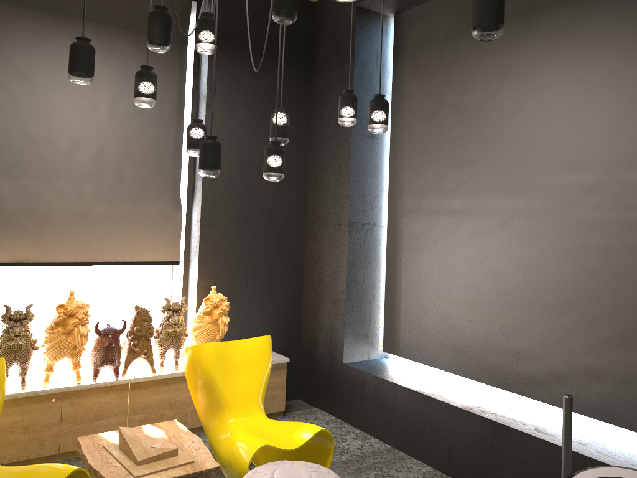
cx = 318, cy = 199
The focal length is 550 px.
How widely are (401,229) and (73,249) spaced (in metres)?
2.77

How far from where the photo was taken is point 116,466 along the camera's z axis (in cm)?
310

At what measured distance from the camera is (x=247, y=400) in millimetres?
3770

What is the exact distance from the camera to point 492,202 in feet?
13.6

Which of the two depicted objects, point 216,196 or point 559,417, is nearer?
point 559,417

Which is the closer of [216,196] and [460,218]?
[460,218]

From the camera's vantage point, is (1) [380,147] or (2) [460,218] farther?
(1) [380,147]

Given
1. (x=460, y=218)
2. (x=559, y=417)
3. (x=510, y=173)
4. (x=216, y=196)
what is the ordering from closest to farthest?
1. (x=559, y=417)
2. (x=510, y=173)
3. (x=460, y=218)
4. (x=216, y=196)

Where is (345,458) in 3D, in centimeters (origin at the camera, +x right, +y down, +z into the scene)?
(20, 190, 403)

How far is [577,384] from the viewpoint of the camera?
3533mm

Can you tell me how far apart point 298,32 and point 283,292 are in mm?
2554

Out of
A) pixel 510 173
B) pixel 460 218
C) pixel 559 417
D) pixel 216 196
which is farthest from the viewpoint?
pixel 216 196

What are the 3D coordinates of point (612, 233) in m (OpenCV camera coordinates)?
(1.82, 0.21, 3.41)

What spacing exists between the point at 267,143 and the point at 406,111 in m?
1.33

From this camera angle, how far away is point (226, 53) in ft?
16.3

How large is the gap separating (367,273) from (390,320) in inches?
18.7

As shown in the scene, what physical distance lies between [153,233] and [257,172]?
108cm

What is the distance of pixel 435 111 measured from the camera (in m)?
4.68

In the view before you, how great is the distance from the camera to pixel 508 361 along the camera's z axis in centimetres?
396

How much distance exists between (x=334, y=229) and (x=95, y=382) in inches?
90.9

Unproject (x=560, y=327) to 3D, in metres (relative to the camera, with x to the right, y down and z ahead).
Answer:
(1.60, 0.85, 3.65)

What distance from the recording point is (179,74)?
4954 mm

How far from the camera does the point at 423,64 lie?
4.83 meters
